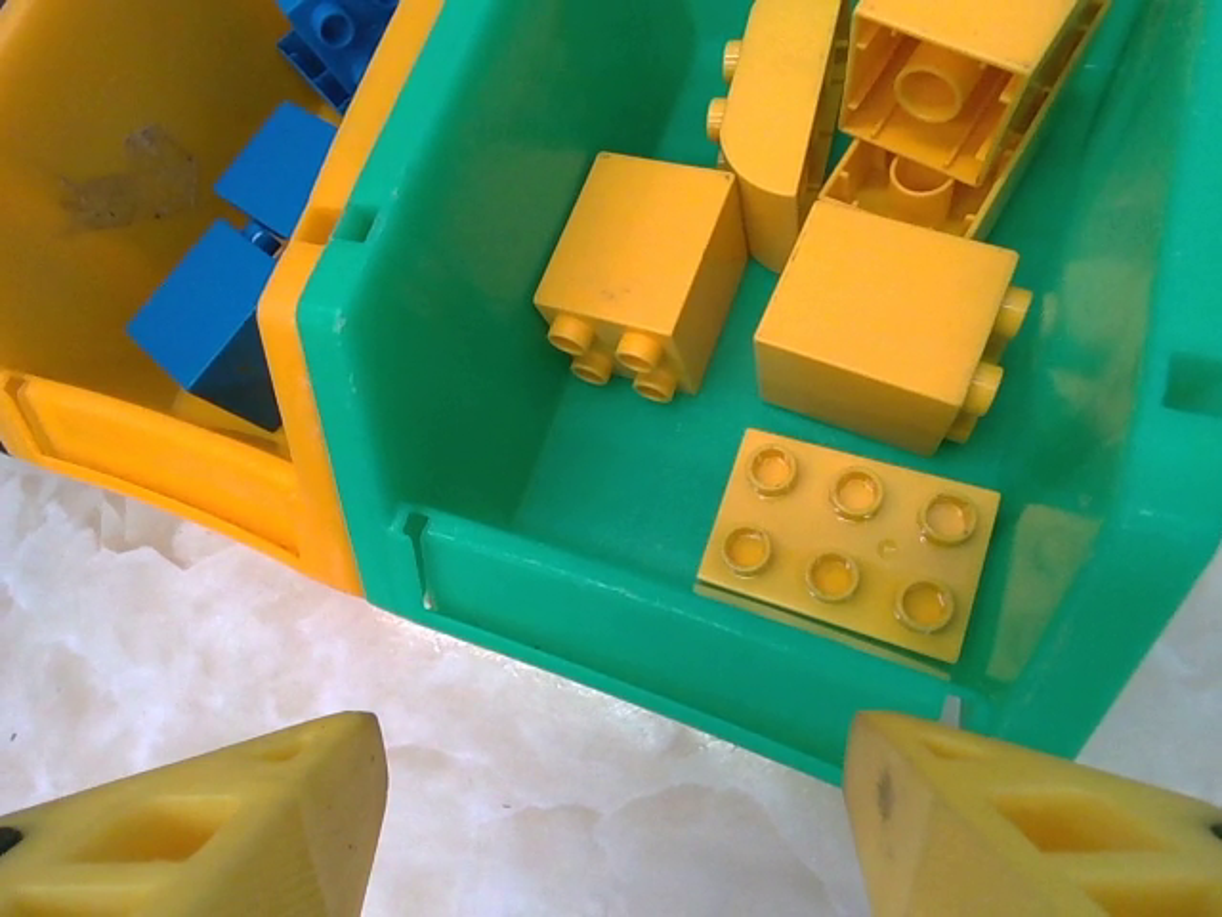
[request] Tell me how far into the scene the yellow-orange bin sits, measured from the camera.
[a] 18.8cm
[b] 4.1cm
[c] 1.9cm
[d] 8.7cm
[reply] a
[request] In this picture, how far from the camera is the yellow lego at x=863, y=545?
[a] 13.7cm
[b] 26.1cm
[reply] a
[request] Actual length of the yellow lego at x=863, y=545, please.
[a] 4.7cm
[b] 8.1cm
[reply] a
[request] Is the yellow lego at x=863, y=545 more than 7cm in width?
[a] No
[b] Yes
[reply] a
